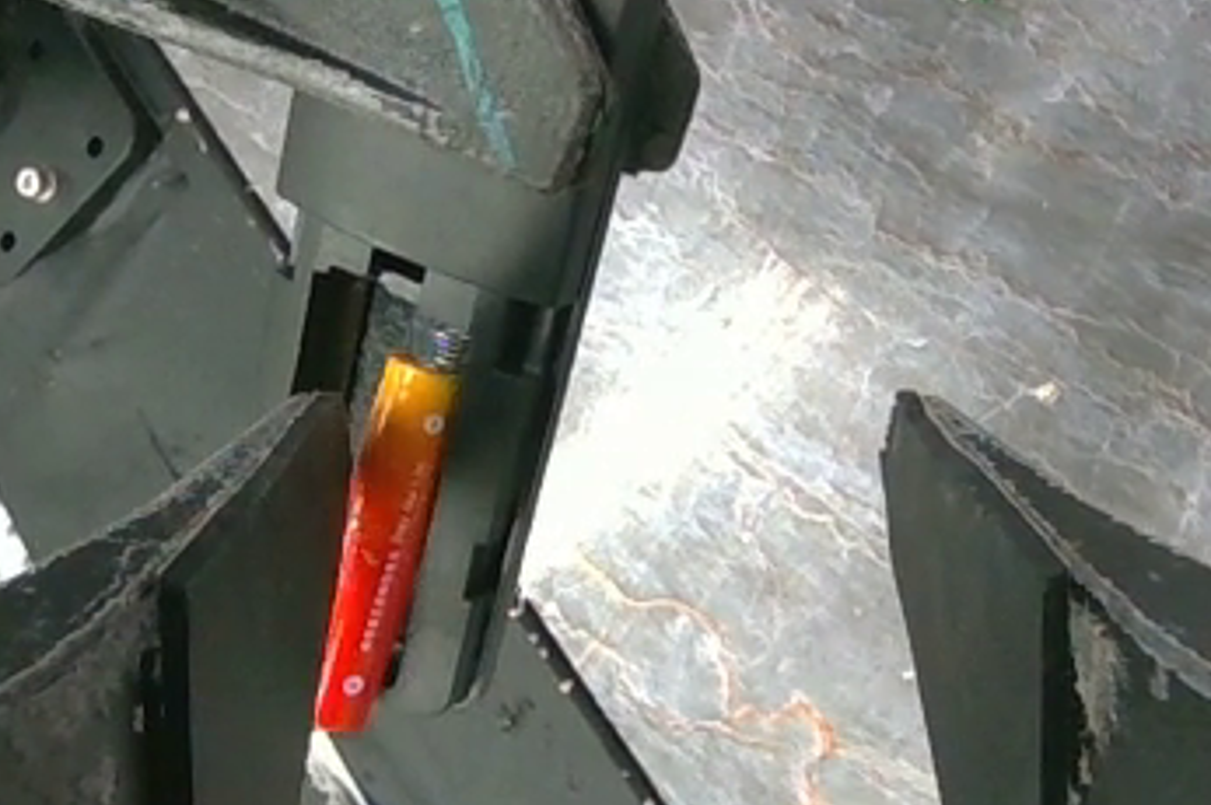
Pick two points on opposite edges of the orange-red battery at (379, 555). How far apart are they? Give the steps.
Actual size: about 4.2 cm
Opposite edges: (343, 729), (420, 363)
Size in pixels = sqrt((420 - 343)^2 + (729 - 363)^2) = 374 px
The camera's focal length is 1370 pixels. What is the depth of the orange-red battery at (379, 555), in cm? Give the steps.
Distance from the camera = focal length * actual size / size in pixels = 1370 * 4.2 / 374 = 15.4 cm
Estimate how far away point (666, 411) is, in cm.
31.9
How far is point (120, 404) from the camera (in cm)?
37.8
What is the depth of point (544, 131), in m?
0.130
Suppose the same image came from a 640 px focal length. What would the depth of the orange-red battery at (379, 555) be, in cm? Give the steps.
Distance from the camera = focal length * actual size / size in pixels = 640 * 4.2 / 374 = 7.2 cm
